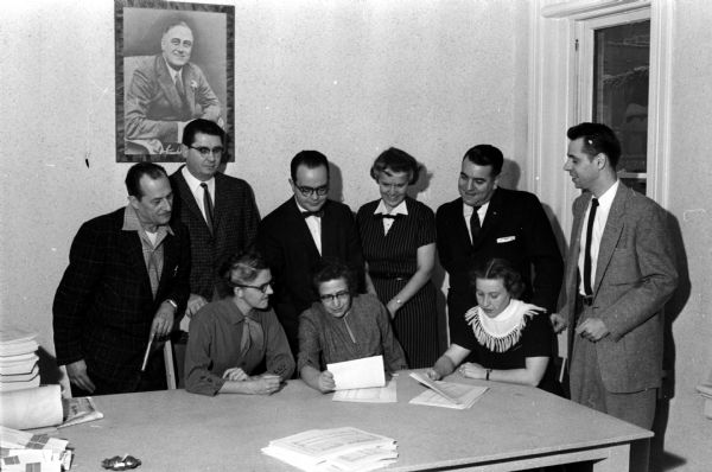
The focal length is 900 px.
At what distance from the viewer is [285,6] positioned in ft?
15.1

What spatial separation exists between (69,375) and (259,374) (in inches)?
30.1

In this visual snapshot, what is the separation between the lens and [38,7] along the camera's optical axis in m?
4.10

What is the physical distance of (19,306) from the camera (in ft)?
13.7

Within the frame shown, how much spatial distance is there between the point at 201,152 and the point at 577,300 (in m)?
1.77

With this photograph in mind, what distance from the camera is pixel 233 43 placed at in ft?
14.7

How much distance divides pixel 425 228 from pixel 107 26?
1.77 meters

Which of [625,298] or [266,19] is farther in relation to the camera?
[266,19]

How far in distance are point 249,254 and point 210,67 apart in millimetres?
1319

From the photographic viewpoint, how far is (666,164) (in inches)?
162

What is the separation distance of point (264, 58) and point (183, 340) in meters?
1.60

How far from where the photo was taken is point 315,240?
4055 millimetres

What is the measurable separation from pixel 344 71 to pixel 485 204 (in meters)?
1.16

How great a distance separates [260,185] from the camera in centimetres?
462

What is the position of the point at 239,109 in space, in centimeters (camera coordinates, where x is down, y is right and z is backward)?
(-64, -59, -455)

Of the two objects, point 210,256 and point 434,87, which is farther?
point 434,87

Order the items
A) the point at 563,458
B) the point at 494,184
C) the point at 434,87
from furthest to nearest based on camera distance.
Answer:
the point at 434,87 > the point at 494,184 > the point at 563,458

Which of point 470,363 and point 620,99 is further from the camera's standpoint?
point 620,99

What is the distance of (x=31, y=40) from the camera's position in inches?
161

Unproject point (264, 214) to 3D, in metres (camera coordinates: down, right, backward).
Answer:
(-0.11, -0.47, -4.63)

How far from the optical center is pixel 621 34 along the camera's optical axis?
15.4ft

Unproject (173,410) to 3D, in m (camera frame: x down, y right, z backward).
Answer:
(0.58, -0.61, -2.99)

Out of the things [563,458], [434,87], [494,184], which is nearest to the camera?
[563,458]
